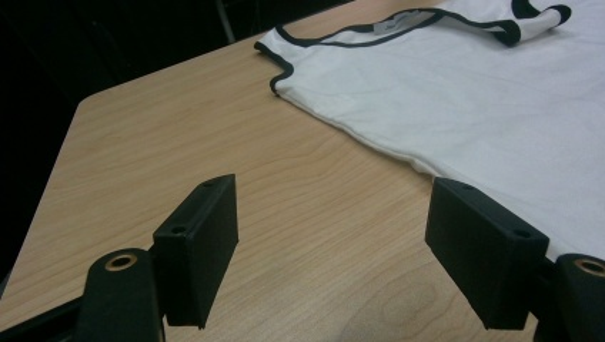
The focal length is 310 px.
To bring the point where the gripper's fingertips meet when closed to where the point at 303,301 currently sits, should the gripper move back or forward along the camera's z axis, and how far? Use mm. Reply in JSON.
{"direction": "forward", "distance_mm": 22}

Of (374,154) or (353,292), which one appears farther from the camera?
(374,154)

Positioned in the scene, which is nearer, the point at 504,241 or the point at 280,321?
the point at 504,241

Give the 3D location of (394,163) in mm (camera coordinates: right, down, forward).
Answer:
(57, -5, 192)

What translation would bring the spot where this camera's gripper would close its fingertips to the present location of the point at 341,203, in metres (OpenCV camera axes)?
(0.013, 0.011, 0.062)

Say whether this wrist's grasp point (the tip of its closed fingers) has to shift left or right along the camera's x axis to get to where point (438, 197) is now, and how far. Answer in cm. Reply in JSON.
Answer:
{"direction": "right", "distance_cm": 3.2}

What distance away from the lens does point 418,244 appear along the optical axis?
145mm

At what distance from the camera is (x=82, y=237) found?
0.668 feet

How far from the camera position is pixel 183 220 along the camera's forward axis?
72 mm

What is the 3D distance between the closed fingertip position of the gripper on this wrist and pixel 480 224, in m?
0.052

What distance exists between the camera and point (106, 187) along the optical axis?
0.245m

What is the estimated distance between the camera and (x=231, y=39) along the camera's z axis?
68.15 inches

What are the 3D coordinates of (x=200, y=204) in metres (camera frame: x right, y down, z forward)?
(-0.027, 0.009, 0.081)

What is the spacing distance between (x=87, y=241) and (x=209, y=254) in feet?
0.561

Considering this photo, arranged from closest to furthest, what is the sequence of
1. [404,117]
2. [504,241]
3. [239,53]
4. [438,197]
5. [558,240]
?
1. [504,241]
2. [438,197]
3. [558,240]
4. [404,117]
5. [239,53]

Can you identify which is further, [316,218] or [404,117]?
[404,117]

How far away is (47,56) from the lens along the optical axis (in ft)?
3.297

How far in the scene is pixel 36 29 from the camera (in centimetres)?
96.7

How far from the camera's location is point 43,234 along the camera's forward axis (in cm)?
21.6

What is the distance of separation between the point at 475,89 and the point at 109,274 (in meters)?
0.254

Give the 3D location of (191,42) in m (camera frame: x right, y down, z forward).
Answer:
(-0.607, -0.712, 1.693)

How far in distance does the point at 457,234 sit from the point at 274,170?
0.474 feet

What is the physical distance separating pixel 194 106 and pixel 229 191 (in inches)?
10.50

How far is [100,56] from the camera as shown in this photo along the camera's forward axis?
47.78 inches

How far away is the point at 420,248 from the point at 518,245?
82 millimetres

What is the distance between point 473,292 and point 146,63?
178.6 cm

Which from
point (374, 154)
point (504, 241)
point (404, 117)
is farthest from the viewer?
point (404, 117)
